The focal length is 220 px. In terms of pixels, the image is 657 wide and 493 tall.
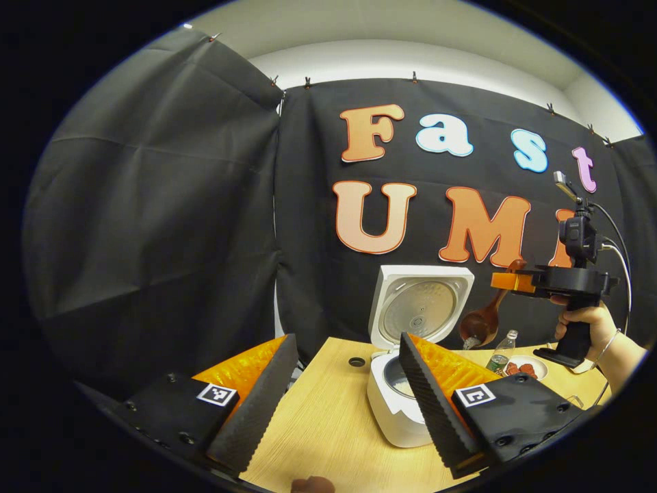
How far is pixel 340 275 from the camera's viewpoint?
90.0 cm

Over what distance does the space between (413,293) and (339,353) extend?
1.504 feet

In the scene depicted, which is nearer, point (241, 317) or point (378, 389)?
point (378, 389)

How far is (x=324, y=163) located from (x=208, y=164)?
1.559ft

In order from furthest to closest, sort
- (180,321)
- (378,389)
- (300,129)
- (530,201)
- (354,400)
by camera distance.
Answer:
(300,129)
(530,201)
(180,321)
(354,400)
(378,389)

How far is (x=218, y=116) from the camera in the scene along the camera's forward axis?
1.852ft

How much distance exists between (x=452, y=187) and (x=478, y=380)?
2.581ft

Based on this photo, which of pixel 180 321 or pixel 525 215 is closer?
pixel 180 321

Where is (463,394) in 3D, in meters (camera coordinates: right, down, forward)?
(0.052, 0.068, 0.056)

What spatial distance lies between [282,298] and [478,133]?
3.916 ft

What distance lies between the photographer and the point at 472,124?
61.8 centimetres

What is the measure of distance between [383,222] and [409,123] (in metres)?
0.490

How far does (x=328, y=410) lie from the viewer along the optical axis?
1.314 feet

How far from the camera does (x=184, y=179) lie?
505mm

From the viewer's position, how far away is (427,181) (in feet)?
2.327

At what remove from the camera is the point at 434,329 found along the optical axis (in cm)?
45.4

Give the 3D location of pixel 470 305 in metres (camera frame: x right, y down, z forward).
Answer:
(0.539, 0.259, 0.683)

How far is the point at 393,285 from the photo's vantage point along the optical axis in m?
0.400

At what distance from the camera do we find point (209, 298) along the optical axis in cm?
62.5

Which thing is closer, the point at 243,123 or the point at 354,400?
the point at 354,400

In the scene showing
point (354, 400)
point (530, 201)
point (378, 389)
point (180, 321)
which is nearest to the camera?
point (378, 389)

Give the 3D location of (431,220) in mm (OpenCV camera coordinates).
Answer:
(366, -106, 716)

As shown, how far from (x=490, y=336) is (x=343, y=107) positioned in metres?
1.062
